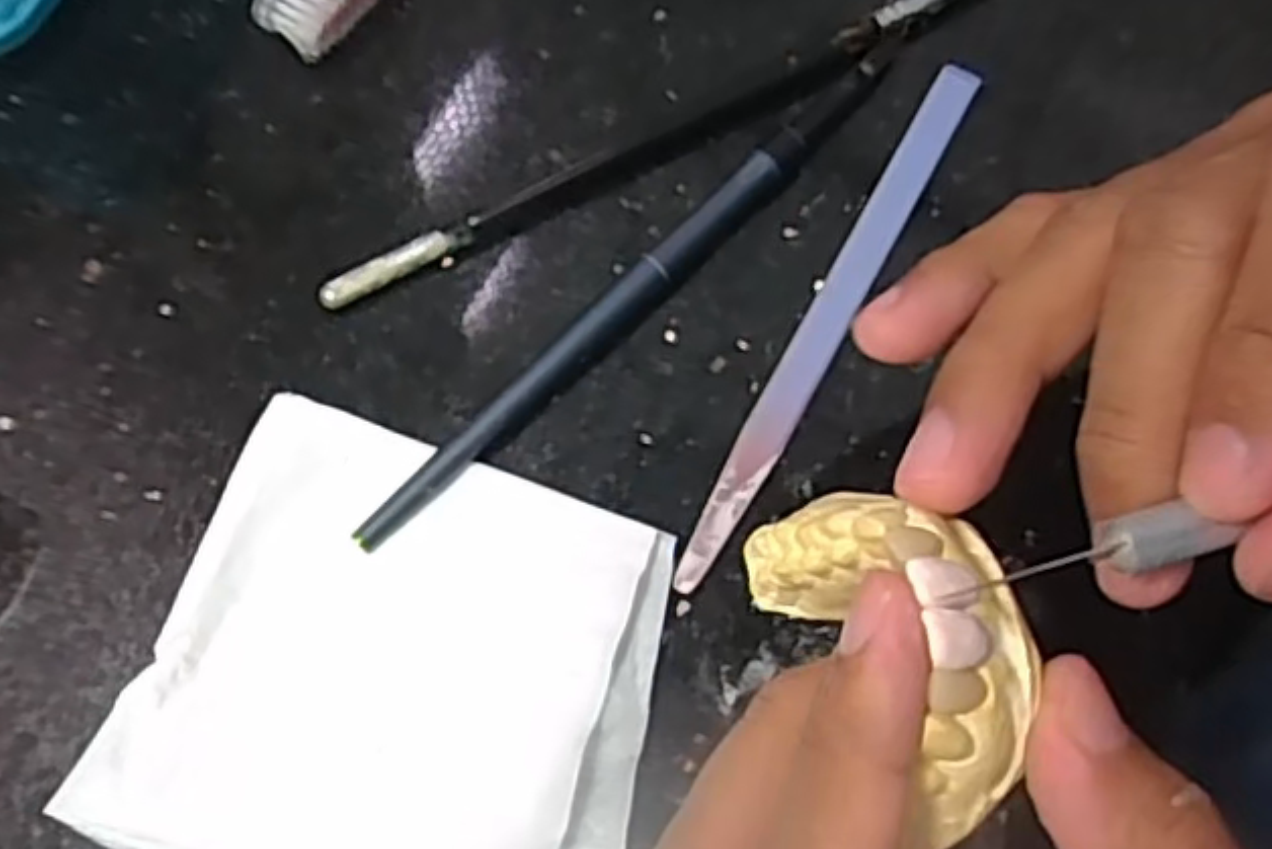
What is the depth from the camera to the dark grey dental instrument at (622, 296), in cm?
25.0
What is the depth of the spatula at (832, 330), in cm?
25.1
